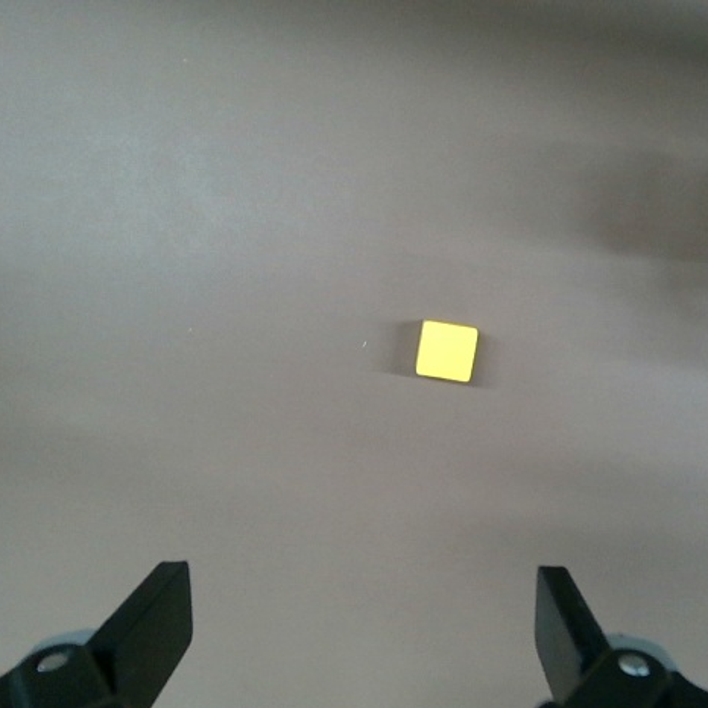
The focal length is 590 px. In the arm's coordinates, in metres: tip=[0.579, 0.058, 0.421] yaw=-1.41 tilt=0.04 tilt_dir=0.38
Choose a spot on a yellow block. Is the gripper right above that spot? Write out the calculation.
Yellow block: at (445, 350)
Spot straight below the gripper: (396, 392)
Gap right in the image ≈ 0.046 m
Gap up in the image ≈ 0.045 m
Image right, in the arm's axes = (cos(yaw), sin(yaw)) = (cos(-1.41), sin(-1.41)) = (0.160, -0.987)
Image up, in the arm's axes = (-sin(yaw), cos(yaw)) = (0.987, 0.160)
Move = gap right · image right + gap up · image up = 0.046 · (0.160, -0.987) + 0.045 · (0.987, 0.160) = (0.052, -0.038) m
New position = tip + move = (0.579, 0.058) + (0.052, -0.038) = (0.631, 0.020) m
Length of the move = √(0.052² + (-0.038)²) = 0.064 m
Lined up (within 0.02 m)? 0.064 ≥ 0.02, so no
